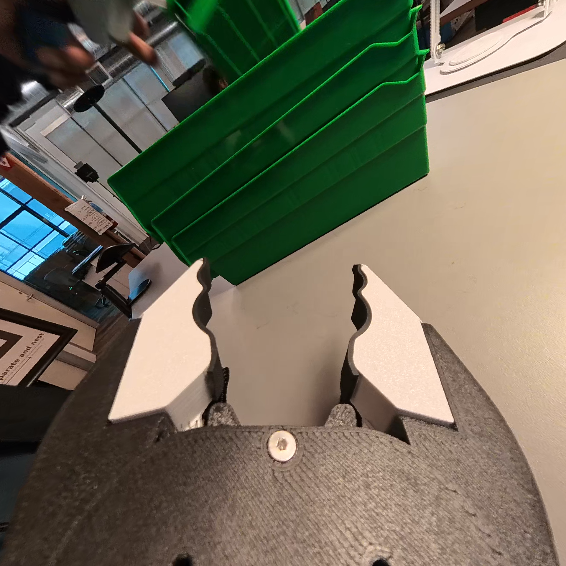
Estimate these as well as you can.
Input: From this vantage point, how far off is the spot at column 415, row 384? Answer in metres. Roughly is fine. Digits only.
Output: 0.07
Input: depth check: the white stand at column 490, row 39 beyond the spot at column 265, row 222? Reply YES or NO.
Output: YES.
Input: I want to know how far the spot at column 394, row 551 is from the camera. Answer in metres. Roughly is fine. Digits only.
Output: 0.04
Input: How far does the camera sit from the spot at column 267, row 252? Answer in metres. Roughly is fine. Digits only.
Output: 0.29
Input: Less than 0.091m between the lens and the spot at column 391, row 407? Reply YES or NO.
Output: YES.
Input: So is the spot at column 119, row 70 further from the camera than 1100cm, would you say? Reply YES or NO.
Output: NO.
